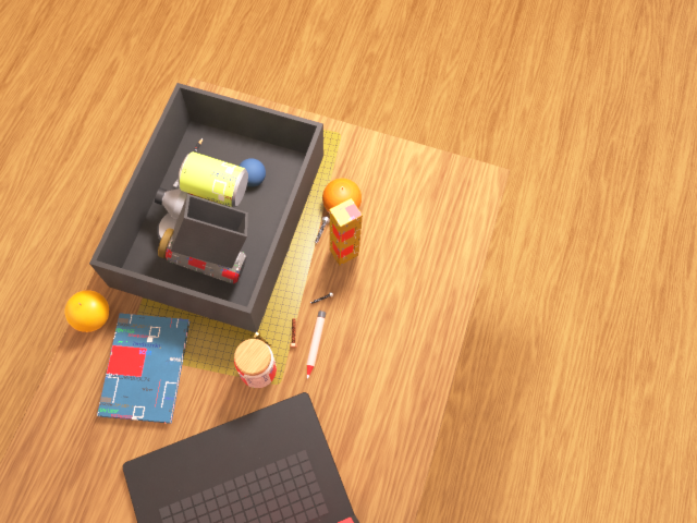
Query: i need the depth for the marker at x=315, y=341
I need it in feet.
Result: 4.3
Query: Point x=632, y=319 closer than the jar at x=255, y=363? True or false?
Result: False
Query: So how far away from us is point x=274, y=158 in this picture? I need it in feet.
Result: 4.8
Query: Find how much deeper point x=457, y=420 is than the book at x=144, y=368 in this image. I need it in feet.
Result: 2.9
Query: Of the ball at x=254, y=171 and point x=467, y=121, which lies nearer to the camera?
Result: ball at x=254, y=171
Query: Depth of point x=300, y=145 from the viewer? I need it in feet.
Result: 4.8
